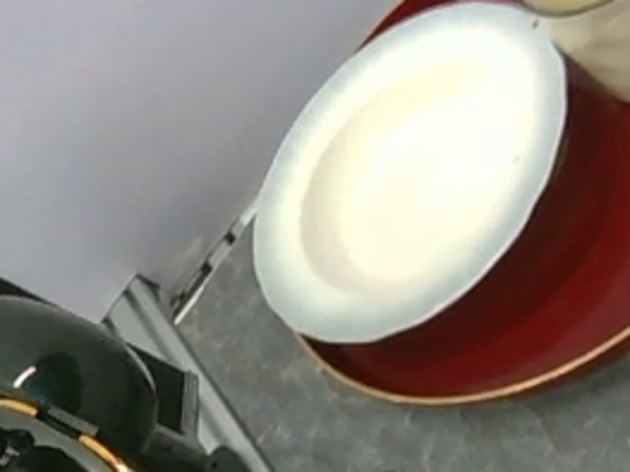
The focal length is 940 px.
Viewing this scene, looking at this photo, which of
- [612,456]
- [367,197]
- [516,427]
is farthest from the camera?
[367,197]

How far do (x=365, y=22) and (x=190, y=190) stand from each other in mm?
183

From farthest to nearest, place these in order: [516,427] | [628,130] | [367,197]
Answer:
[367,197] → [628,130] → [516,427]

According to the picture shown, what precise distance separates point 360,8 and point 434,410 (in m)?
0.36

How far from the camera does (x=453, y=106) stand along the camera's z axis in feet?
1.88

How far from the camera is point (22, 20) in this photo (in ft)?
2.08

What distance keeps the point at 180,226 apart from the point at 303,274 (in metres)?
0.22

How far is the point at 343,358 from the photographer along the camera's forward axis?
21.39 inches

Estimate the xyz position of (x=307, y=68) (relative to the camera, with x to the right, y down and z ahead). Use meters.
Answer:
(-0.008, -0.127, 0.757)

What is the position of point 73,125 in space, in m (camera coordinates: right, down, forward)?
(-0.177, -0.081, 0.683)

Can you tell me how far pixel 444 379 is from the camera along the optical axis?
0.50 meters

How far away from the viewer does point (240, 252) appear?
68.8cm

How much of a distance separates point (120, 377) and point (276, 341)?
0.49m

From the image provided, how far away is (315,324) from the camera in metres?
0.54

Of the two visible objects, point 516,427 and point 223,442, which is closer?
point 516,427

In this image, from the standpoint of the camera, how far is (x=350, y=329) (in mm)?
520

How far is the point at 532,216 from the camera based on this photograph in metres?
0.50

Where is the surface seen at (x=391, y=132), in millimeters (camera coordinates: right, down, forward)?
(44, -61, 602)

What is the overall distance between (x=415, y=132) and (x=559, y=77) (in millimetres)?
109

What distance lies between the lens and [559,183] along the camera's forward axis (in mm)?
512

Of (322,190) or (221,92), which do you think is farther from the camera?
(221,92)

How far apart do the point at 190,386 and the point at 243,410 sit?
39.1 centimetres

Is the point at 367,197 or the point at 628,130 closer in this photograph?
the point at 628,130
